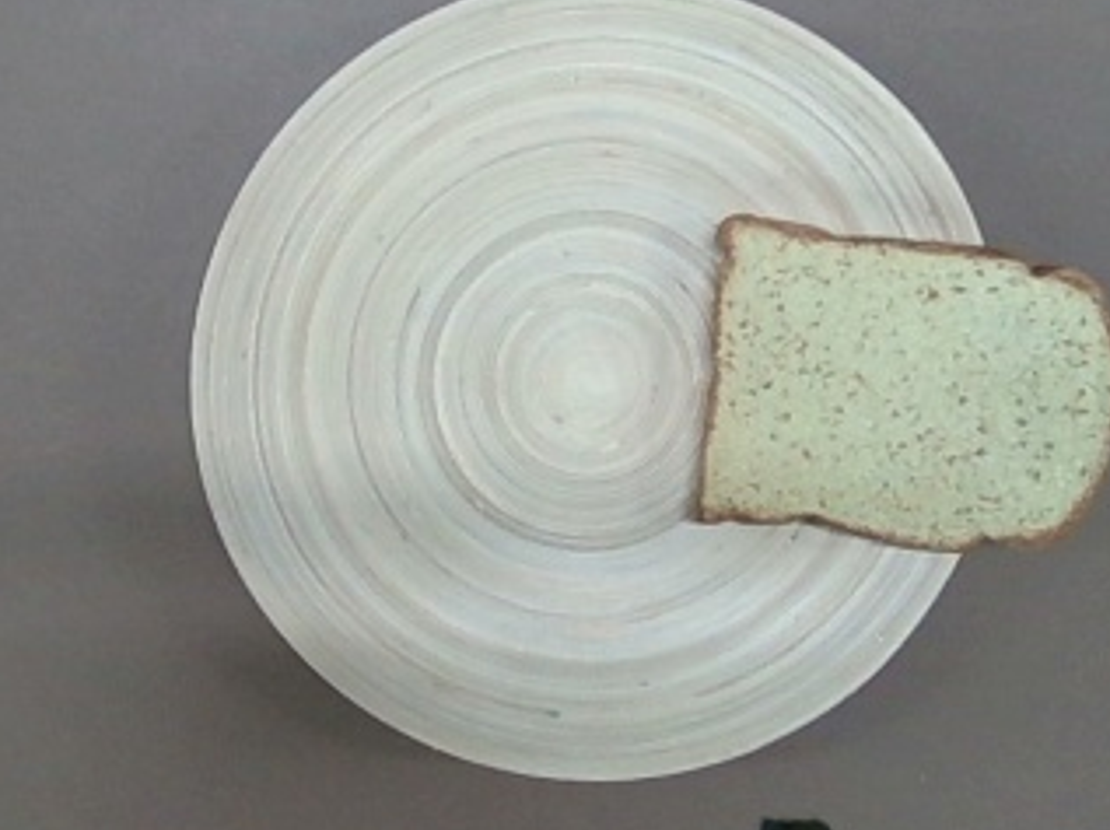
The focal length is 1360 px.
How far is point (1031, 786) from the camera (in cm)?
54.4
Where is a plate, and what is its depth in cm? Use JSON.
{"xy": [449, 369], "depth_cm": 52.6}
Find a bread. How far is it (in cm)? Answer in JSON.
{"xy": [915, 393], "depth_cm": 47.9}
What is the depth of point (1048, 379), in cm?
46.4
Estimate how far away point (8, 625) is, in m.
0.547
